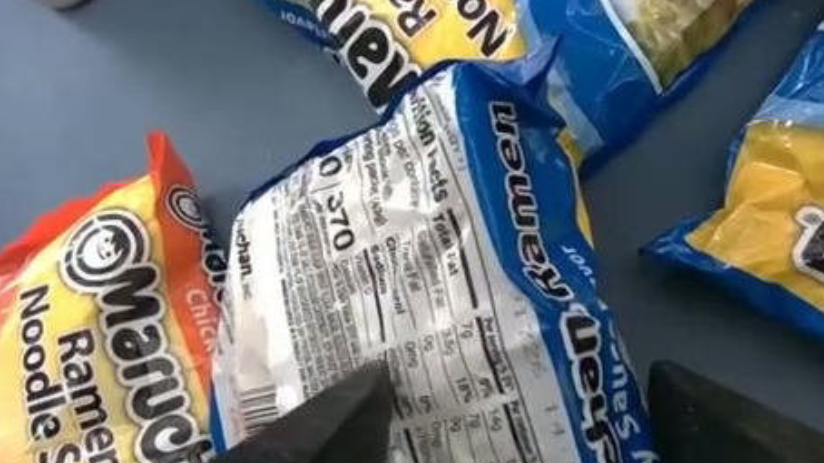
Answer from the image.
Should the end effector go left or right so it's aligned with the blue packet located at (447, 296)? left
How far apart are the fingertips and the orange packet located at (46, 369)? about 4.6 inches
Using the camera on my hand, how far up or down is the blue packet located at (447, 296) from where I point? 0.7 inches up
